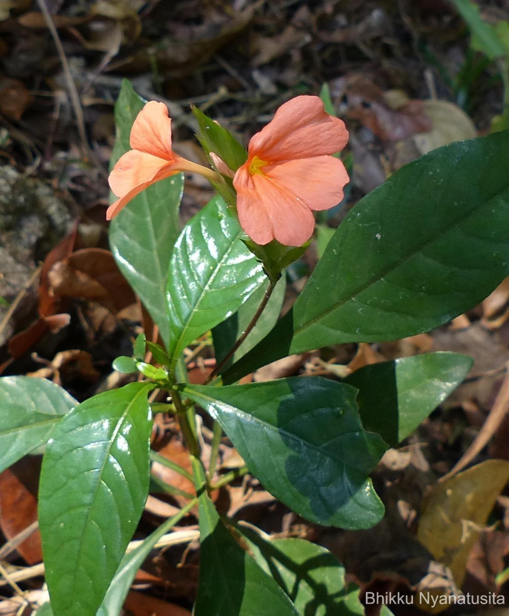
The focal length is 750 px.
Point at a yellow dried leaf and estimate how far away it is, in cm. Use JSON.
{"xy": [444, 126], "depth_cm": 38.2}
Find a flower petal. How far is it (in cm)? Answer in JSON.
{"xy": [299, 132], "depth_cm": 16.8}
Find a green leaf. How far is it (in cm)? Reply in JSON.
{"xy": [144, 222], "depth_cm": 25.3}
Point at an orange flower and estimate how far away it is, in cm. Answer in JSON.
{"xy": [291, 172], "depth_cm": 16.9}
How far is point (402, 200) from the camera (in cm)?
19.4
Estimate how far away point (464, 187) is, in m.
0.19
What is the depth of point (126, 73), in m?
0.37
